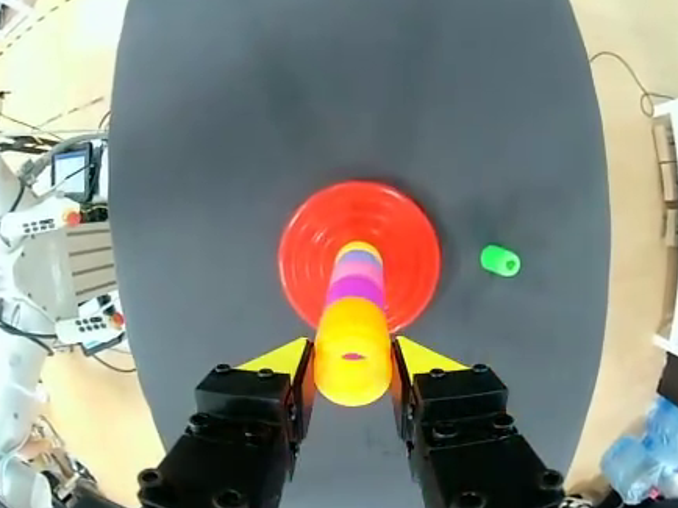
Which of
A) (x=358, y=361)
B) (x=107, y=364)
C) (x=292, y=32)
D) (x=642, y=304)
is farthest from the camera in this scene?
(x=107, y=364)

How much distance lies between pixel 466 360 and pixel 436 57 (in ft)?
1.200

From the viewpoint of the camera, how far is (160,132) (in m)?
0.360

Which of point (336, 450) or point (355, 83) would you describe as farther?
point (336, 450)

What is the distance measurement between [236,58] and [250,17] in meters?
0.062

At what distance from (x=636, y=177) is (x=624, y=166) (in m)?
0.093

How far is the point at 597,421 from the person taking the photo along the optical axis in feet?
3.681

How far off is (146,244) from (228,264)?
0.414ft

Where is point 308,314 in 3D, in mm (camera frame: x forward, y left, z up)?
(353, 33, -66)

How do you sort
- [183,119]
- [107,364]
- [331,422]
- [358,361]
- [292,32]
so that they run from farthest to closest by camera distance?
[107,364]
[331,422]
[183,119]
[292,32]
[358,361]

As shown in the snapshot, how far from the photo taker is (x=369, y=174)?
348 mm

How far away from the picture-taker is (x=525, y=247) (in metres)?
0.344

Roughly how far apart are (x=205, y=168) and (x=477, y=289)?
1.144 feet

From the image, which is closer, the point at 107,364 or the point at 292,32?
the point at 292,32

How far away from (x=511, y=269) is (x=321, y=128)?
0.251 meters

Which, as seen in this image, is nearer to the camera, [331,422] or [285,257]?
[285,257]

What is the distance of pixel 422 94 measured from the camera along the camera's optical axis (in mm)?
330

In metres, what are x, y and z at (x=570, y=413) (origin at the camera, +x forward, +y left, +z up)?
(0.369, -0.343, -0.256)

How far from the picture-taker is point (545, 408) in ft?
1.216

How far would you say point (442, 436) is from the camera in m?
0.068

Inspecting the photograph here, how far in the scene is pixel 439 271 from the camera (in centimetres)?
35.6

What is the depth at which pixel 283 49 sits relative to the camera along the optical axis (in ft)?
1.098

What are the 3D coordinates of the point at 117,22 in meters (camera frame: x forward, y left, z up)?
(1.181, 1.277, 1.225)
